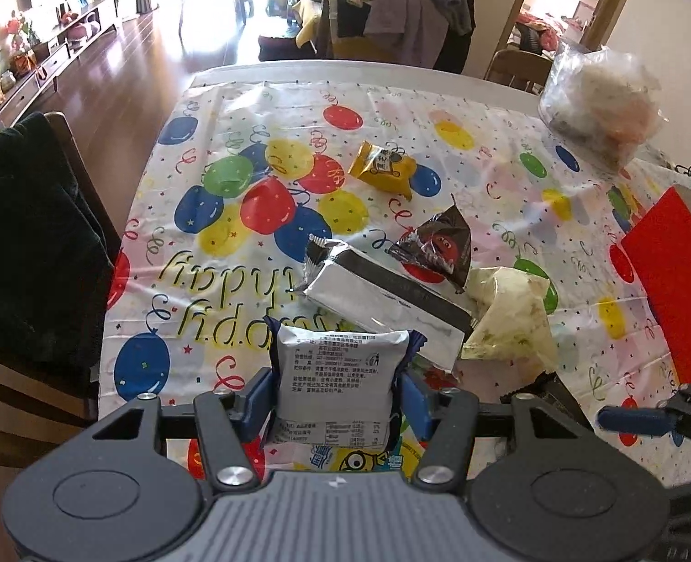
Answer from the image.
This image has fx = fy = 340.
What depth does the camera see the spot at <428, 169> at? Answer in cm.
30.4 cm
What's farther from the viewpoint: the spot at <553, 304> or the spot at <261, 69>?
The spot at <261, 69>
please estimate depth for the spot at <212, 470>
Answer in cm.
5.9 cm
What distance is there between the spot at <411, 117> and the spot at <261, 69>? Answer in cm.
20.6 cm
What's the camera-distance offset of the spot at <114, 230> beyond the spot at <554, 470>? Answer in cm.
43.7 cm
Report the depth value at the spot at <411, 117>. Answer in cm.
35.3 cm
